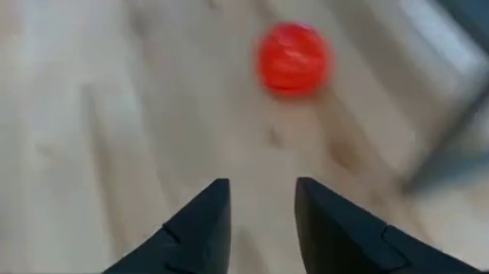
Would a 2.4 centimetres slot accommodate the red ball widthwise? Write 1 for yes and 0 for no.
0

